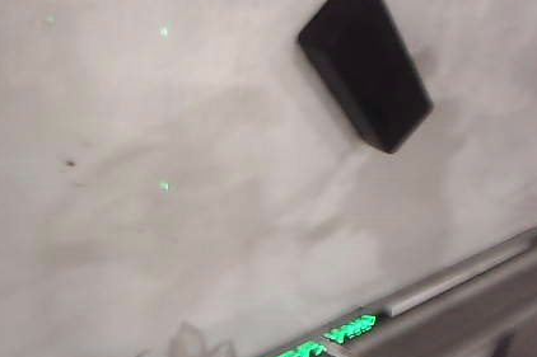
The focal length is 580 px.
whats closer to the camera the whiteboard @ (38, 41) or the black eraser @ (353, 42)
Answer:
whiteboard
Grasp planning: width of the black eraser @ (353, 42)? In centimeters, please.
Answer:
5.7
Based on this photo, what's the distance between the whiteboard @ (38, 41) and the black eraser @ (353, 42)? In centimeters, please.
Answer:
19.2
